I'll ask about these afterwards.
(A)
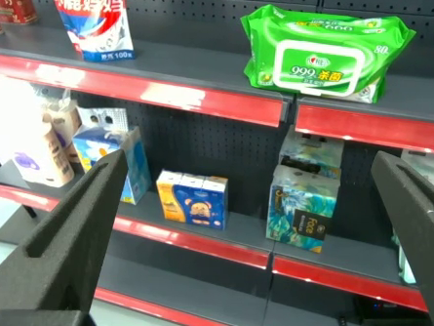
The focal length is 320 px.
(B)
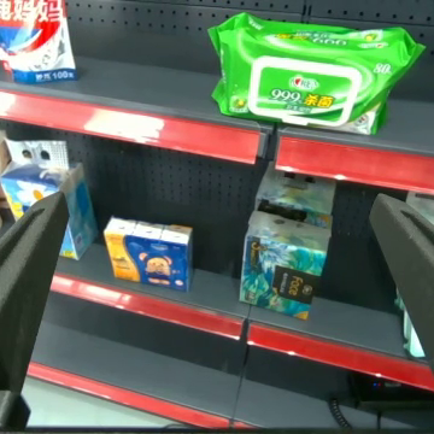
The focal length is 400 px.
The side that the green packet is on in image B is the right.
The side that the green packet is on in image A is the right.
